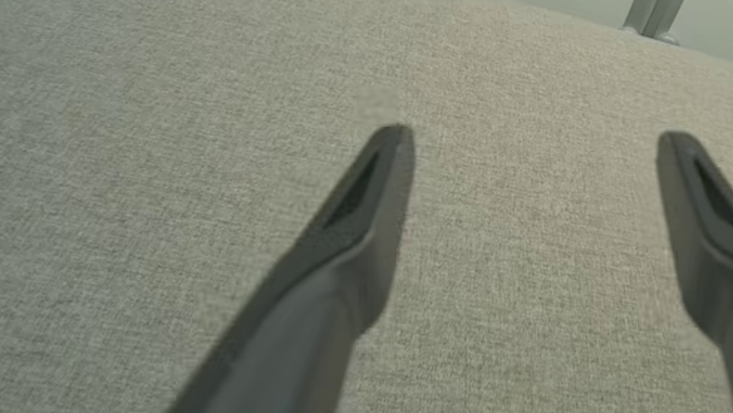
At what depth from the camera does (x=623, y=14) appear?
707 millimetres

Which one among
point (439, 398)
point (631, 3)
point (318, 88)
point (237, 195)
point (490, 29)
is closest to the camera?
point (439, 398)

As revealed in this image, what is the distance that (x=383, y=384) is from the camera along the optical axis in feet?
0.70

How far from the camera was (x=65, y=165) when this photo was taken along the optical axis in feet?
0.84

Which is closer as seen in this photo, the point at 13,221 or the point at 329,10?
the point at 13,221

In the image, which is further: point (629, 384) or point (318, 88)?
point (318, 88)

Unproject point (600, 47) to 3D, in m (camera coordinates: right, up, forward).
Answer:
(0.158, 0.108, 0.389)

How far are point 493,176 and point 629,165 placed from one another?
77 mm

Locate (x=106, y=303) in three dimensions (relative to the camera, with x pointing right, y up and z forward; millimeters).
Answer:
(-80, -29, 223)

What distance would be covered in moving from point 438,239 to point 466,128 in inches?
2.86

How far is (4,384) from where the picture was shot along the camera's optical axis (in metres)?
0.20

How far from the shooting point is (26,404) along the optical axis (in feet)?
0.66

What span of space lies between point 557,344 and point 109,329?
14.9 centimetres

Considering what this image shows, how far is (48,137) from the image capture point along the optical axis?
0.27 m

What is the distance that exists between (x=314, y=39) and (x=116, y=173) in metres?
0.13

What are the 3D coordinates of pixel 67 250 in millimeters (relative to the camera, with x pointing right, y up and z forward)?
(-97, -13, 233)

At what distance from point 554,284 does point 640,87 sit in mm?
181

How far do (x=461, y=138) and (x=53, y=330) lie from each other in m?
0.17

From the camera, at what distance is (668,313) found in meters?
0.24

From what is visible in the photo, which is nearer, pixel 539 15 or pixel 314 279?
pixel 314 279

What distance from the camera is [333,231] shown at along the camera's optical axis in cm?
9.0

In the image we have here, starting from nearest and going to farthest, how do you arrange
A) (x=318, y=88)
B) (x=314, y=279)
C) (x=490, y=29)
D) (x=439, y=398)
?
(x=314, y=279), (x=439, y=398), (x=318, y=88), (x=490, y=29)

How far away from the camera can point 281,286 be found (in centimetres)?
8.3
